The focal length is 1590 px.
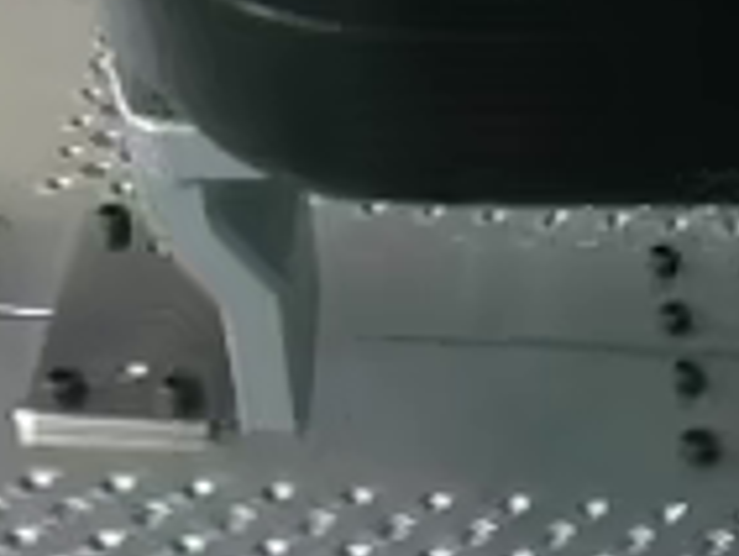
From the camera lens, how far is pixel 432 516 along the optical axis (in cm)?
39.6

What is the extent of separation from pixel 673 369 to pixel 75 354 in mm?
166

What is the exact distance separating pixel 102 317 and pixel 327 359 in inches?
2.52

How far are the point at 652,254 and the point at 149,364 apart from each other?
16.3cm

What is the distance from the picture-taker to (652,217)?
0.52m

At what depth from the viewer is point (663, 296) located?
18.84 inches

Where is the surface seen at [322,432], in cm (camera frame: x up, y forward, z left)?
(-4.1, 42.1, 1.2)

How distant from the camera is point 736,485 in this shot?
410 millimetres

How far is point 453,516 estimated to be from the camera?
397 mm

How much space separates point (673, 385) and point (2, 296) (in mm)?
193

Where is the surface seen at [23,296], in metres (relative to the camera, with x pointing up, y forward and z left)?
(-0.005, 0.464, 0.099)

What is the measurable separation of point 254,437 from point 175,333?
4.5 cm

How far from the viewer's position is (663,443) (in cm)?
42.4

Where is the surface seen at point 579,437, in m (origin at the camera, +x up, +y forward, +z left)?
(-0.043, 0.424, -0.056)

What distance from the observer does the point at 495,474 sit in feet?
1.35

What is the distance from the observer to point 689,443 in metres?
0.42

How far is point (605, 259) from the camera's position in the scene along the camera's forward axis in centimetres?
49.4
